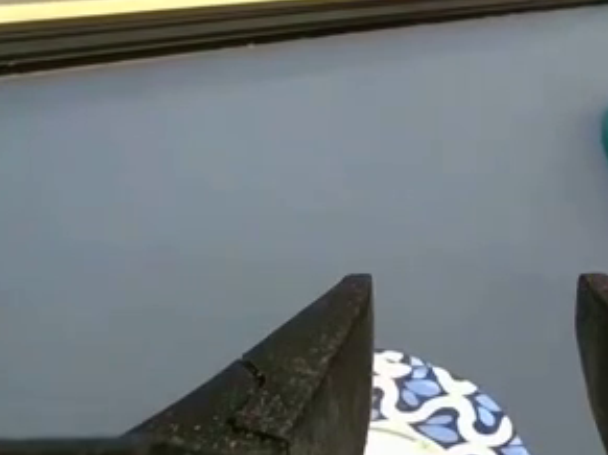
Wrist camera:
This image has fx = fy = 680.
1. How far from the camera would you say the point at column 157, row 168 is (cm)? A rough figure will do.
40
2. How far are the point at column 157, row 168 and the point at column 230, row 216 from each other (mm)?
48
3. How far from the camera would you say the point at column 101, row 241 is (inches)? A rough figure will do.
15
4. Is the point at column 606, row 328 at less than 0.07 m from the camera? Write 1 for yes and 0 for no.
0
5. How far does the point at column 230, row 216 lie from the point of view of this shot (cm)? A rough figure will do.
40
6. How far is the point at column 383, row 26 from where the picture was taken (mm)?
498
